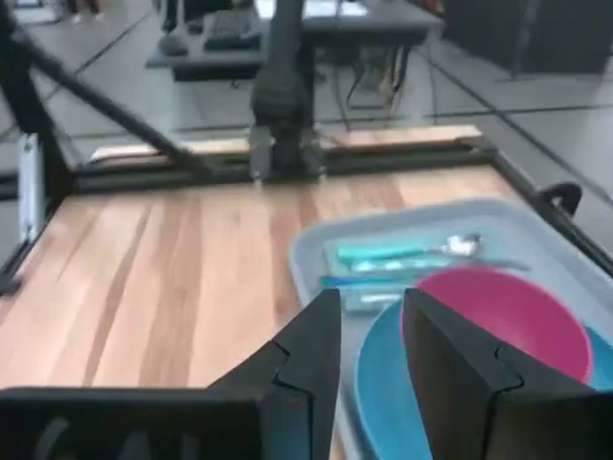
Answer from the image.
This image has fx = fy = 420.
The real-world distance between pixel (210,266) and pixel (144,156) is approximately 34 cm.
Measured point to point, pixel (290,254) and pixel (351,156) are 30 cm apart.
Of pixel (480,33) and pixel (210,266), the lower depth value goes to pixel (210,266).
